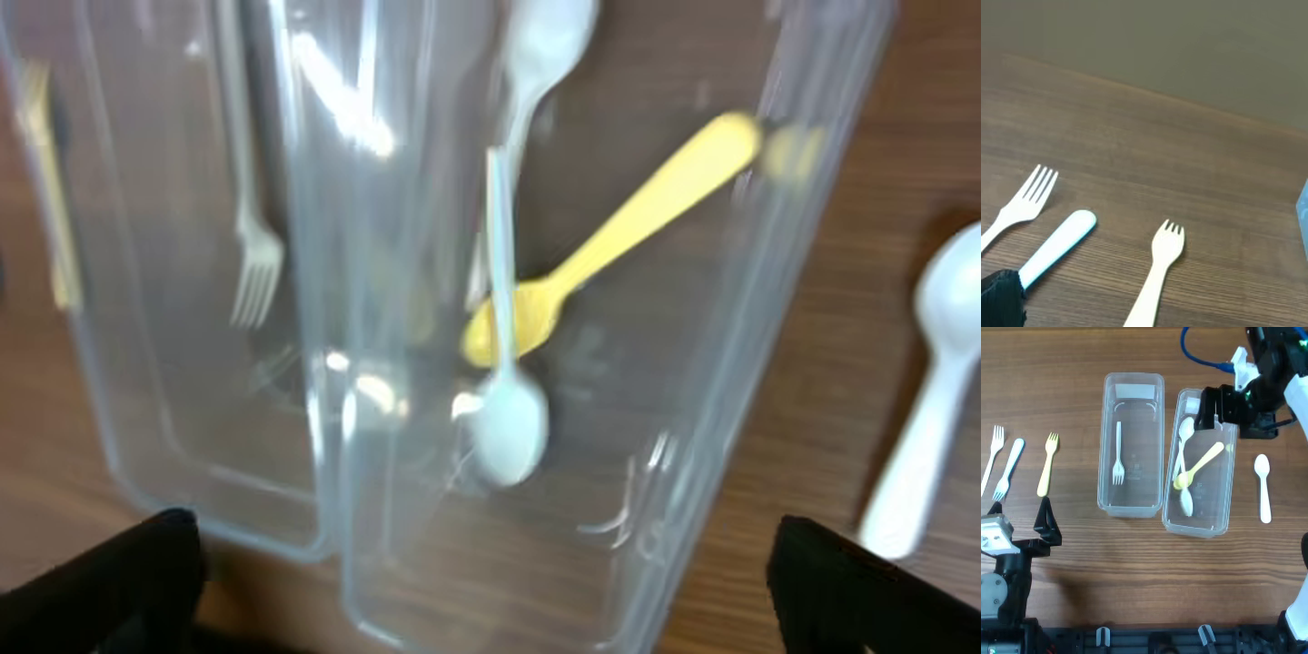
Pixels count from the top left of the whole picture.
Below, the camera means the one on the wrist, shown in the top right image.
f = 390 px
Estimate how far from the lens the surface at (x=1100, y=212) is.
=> The distance between the camera and the surface at (x=1100, y=212) comes out to 36.9 cm.
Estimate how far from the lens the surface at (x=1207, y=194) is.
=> The distance between the camera and the surface at (x=1207, y=194) comes out to 42.1 cm.
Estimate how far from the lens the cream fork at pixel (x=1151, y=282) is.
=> The distance between the camera and the cream fork at pixel (x=1151, y=282) comes out to 31.0 cm.
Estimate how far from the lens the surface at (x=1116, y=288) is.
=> The distance between the camera and the surface at (x=1116, y=288) comes out to 30.2 cm.
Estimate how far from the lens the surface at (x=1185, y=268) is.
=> The distance between the camera and the surface at (x=1185, y=268) comes out to 33.0 cm.
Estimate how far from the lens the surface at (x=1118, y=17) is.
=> The distance between the camera and the surface at (x=1118, y=17) comes out to 57.3 cm.
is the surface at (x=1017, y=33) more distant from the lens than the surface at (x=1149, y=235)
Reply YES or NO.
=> YES.
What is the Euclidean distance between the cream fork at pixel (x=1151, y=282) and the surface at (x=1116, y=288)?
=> The 3D distance between the cream fork at pixel (x=1151, y=282) and the surface at (x=1116, y=288) comes to 2.7 cm.
